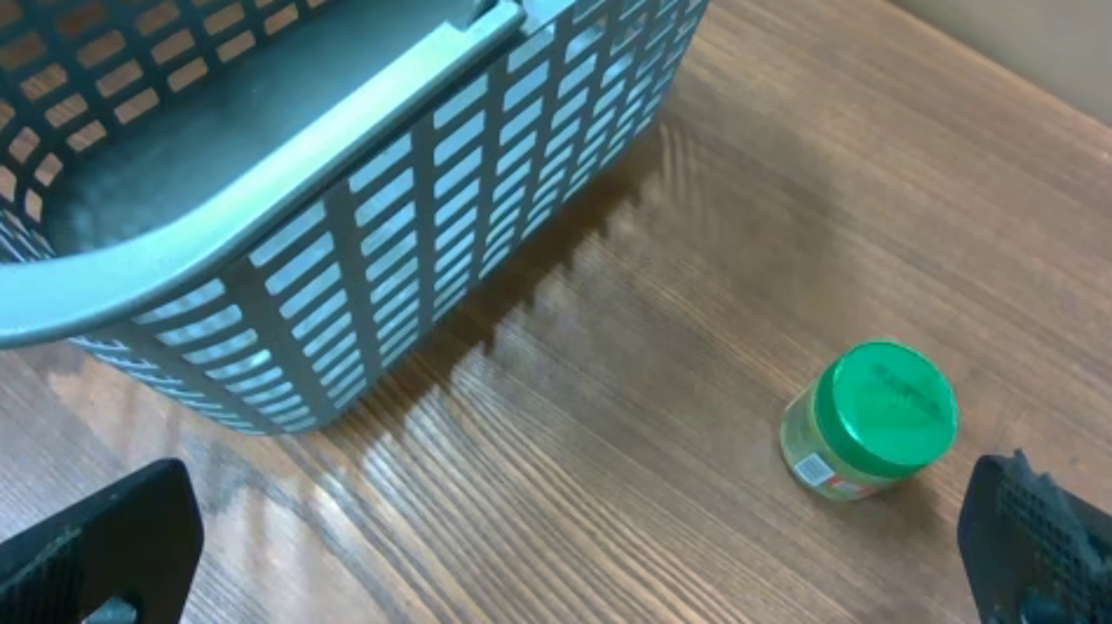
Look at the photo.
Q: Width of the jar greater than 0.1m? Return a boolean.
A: False
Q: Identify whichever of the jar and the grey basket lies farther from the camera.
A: The grey basket.
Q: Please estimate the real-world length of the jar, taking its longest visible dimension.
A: Roughly 0.097m.
